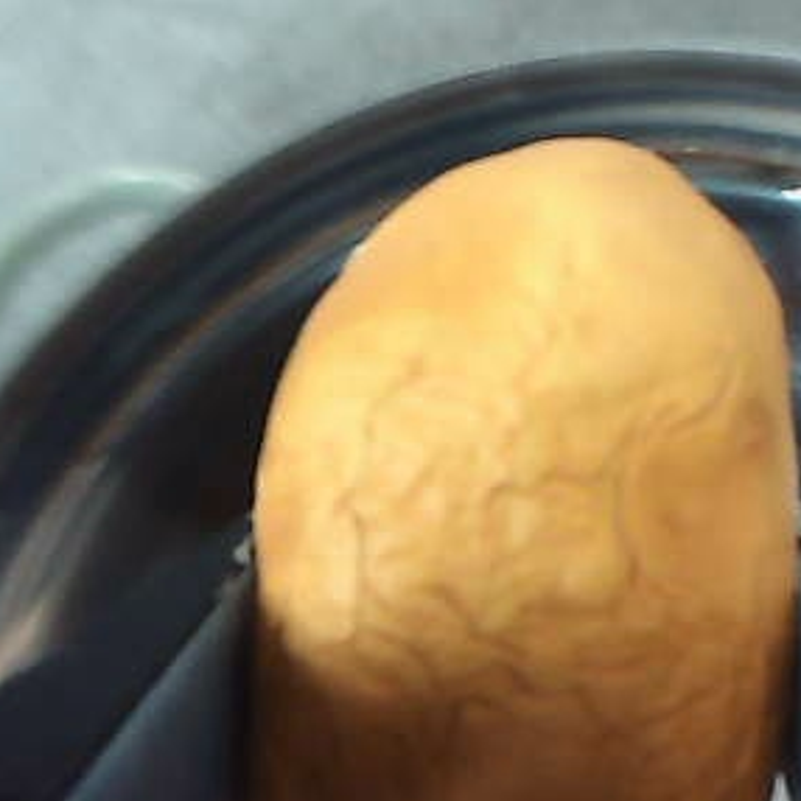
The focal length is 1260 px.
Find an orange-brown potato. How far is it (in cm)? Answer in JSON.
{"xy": [527, 477], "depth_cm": 9.6}
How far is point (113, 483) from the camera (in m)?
0.23
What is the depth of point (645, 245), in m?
0.11
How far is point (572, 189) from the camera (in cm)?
11.2
